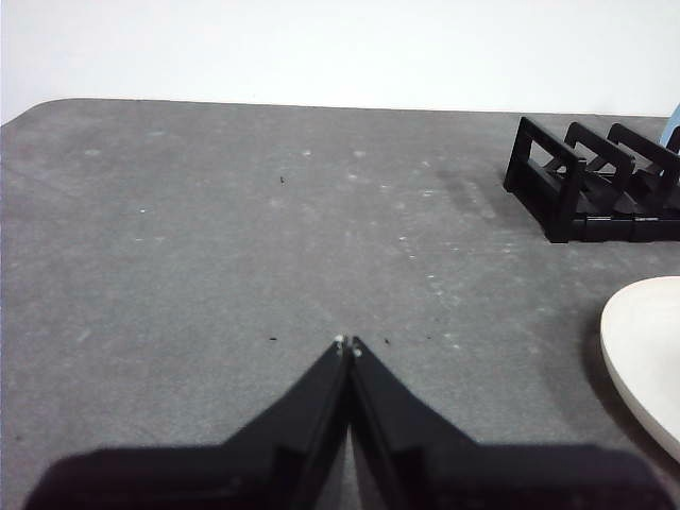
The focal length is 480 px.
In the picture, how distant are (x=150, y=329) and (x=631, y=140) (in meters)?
0.461

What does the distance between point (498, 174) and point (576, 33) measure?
1.118 ft

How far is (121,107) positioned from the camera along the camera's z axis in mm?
689

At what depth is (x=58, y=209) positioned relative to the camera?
42.7 cm

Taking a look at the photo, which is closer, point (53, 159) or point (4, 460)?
point (4, 460)

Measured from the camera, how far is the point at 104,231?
0.402 metres

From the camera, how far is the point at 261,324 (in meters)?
0.318

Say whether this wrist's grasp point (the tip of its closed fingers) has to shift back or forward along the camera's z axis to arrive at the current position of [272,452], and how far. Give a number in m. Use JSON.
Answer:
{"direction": "back", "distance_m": 0.076}

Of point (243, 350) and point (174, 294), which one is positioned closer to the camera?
point (243, 350)

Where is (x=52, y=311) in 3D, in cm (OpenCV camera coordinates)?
(-19.2, 3.7, 31.6)

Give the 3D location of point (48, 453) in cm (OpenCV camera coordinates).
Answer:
(-14.4, 9.5, 23.3)

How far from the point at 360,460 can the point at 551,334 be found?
25.8 cm

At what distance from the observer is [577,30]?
72.9 cm

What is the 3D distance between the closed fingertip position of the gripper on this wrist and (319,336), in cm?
18.2

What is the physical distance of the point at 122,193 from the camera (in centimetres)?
46.0

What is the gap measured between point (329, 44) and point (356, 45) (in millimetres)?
39

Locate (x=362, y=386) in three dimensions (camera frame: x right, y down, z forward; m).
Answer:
(0.003, 0.027, 0.100)

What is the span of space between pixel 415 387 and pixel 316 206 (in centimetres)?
23.3

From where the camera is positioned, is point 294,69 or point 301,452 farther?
point 294,69

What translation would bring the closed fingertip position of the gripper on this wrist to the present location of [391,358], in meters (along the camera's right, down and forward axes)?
(0.027, 0.037, 0.167)

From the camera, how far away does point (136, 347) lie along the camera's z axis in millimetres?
293

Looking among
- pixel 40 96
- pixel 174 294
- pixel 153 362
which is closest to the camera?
pixel 153 362

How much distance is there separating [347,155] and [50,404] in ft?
1.370

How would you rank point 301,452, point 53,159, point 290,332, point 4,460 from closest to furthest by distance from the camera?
point 301,452
point 4,460
point 290,332
point 53,159

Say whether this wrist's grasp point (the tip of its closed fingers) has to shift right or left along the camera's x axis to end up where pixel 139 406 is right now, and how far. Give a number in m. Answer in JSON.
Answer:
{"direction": "left", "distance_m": 0.111}

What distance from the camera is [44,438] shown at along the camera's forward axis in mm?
239

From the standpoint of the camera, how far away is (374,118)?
72.1 centimetres
